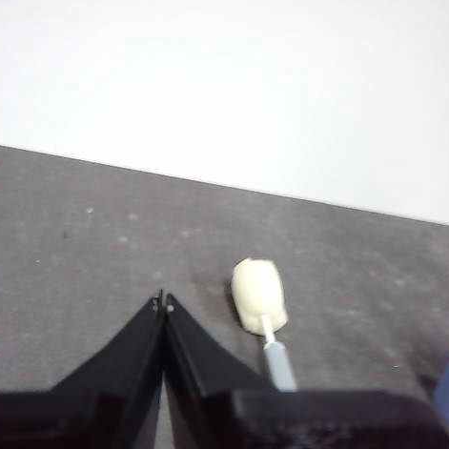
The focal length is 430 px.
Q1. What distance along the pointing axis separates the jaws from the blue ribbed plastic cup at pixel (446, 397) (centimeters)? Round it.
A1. 22 centimeters

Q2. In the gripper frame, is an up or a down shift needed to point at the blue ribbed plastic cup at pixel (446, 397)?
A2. down

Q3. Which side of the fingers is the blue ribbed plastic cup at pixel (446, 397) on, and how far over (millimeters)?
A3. 276 millimeters right

